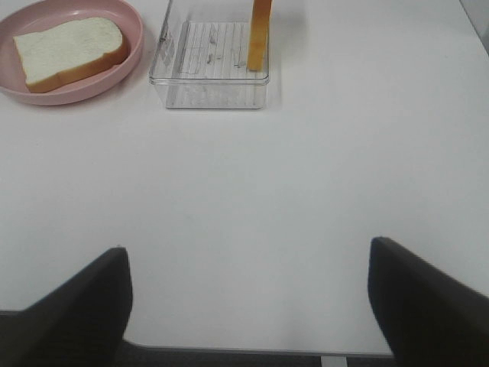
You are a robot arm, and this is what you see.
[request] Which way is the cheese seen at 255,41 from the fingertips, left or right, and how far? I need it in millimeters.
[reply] right by 20
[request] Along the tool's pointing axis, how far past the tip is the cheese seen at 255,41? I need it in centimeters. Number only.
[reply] 37
